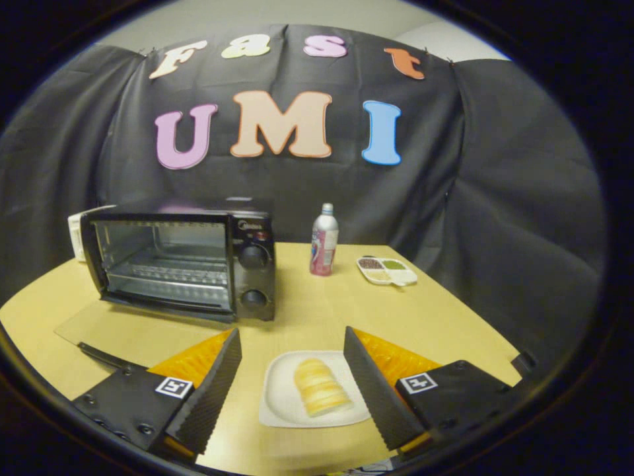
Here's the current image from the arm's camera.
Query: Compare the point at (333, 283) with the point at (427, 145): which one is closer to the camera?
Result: the point at (333, 283)
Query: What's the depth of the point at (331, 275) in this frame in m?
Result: 0.558 m or so.
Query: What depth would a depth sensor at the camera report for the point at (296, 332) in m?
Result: Somewhere near 0.330 m.
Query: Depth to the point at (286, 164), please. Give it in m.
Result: It's about 0.712 m away.
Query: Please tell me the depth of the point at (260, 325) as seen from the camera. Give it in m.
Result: The camera is 0.331 m from the point at (260, 325).
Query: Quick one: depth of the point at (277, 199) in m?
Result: Somewhere near 0.746 m.
